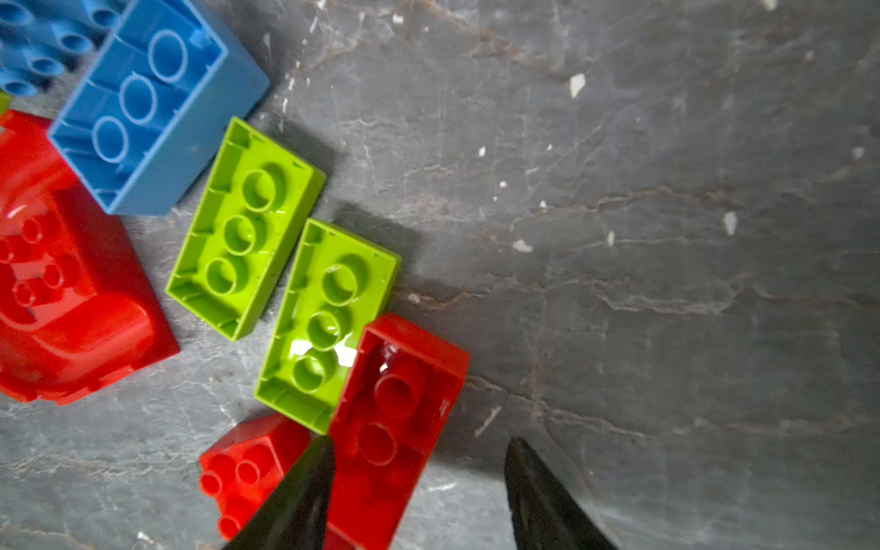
**Question:** To drag the lime green brick located at (x=328, y=319) away from the red arch located at (x=62, y=294), should I pull it leftward in the picture?
**Answer:** No.

**Question:** If this photo were flipped top to bottom, would the red arch located at (x=62, y=294) appear to the left or right of the lime green brick located at (x=328, y=319)?
**Answer:** Left.

